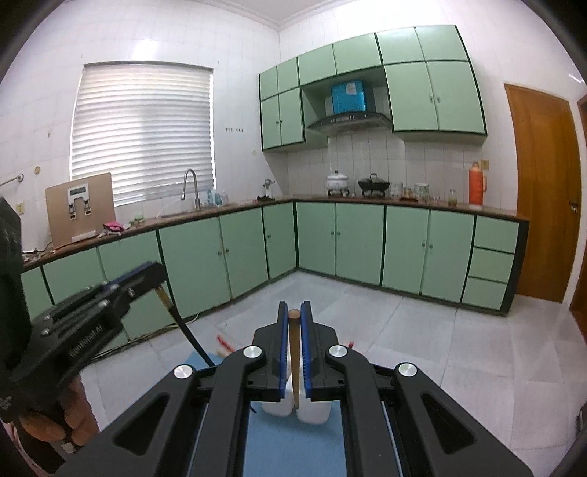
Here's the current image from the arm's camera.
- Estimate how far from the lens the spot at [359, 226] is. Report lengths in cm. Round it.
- That's 186 centimetres.
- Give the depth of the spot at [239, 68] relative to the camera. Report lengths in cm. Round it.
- It's 197 centimetres away.
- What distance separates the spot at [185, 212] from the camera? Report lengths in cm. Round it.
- Estimated at 180 centimetres.
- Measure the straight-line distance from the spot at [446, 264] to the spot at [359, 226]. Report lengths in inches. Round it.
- Close to 32 inches.
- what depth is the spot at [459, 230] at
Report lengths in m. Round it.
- About 1.30 metres.
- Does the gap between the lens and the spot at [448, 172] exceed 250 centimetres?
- no
